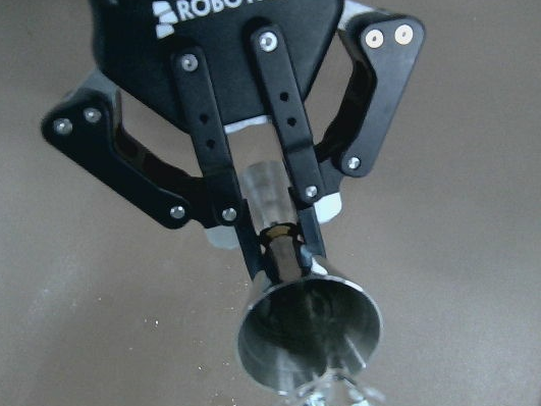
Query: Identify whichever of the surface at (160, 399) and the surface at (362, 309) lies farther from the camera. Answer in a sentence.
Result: The surface at (160, 399) is the farther one.
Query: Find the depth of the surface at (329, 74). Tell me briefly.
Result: Depth: 338 mm.
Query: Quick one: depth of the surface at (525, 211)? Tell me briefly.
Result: Around 352 mm.
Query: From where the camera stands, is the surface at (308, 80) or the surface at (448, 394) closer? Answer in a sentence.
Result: The surface at (308, 80) is nearer the lens.
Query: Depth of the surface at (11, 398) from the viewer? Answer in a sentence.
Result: The camera is 343 mm from the surface at (11, 398).
